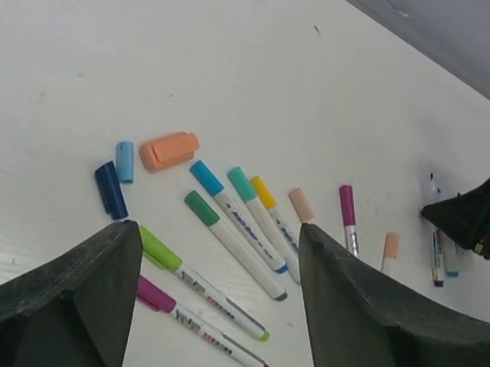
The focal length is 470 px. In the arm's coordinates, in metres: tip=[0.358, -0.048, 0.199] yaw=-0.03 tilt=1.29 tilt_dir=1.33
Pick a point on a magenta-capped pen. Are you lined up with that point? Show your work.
Magenta-capped pen: at (347, 192)
Where the gripper would land if lowered vertically: (56, 281)
Gap right in the image ≈ 0.275 m
Gap up in the image ≈ 0.110 m
Image right, in the arm's axes = (cos(yaw), sin(yaw)) = (cos(-0.03), sin(-0.03)) = (1.000, -0.030)
Image up, in the arm's axes = (-sin(yaw), cos(yaw)) = (0.030, 1.000)
Move = gap right * image right + gap up * image up = 0.275 * (1.000, -0.030) + 0.110 * (0.030, 1.000) = (0.278, 0.102) m
New position = tip + move = (0.358, -0.048) + (0.278, 0.102) = (0.636, 0.054) m
Length of the move = sqrt(0.278^2 + 0.102^2) = 0.296 m
Lined up (within 0.02 m)? 0.296 >= 0.02, so no
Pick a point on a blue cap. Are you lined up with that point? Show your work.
Blue cap: at (201, 174)
Where the gripper would land if lowered vertically: (56, 281)
Gap right in the image ≈ 0.102 m
Gap up in the image ≈ 0.093 m
Image right, in the arm's axes = (cos(yaw), sin(yaw)) = (cos(-0.03), sin(-0.03)) = (1.000, -0.030)
Image up, in the arm's axes = (-sin(yaw), cos(yaw)) = (0.030, 1.000)
Move = gap right * image right + gap up * image up = 0.102 * (1.000, -0.030) + 0.093 * (0.030, 1.000) = (0.105, 0.090) m
New position = tip + move = (0.358, -0.048) + (0.105, 0.090) = (0.463, 0.042) m
Length of the move = sqrt(0.105^2 + 0.090^2) = 0.138 m
Lined up (within 0.02 m)? 0.138 >= 0.02, so no
